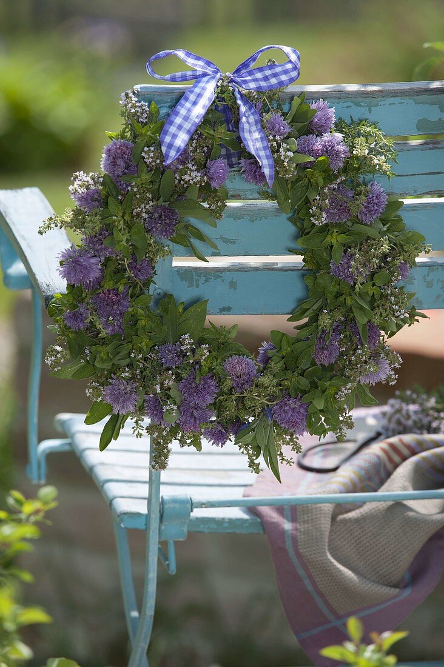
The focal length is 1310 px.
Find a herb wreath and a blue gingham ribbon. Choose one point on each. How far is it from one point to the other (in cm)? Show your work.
Herb wreath: pixel (211, 353), depth ≈ 115.0 cm
Blue gingham ribbon: pixel (206, 97), depth ≈ 108.6 cm
Gap across the image ≈ 21.4 cm
Depth gap = 115.0 - 108.6 = 6.4 cm
Distance = √(gap across the image² + depth gap²) = √(21.4² + 6.4²) = 22.3 cm
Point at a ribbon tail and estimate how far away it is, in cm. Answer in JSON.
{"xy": [254, 135], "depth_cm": 108.4}
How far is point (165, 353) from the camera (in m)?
1.136
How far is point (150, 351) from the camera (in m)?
1.140
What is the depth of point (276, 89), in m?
1.106
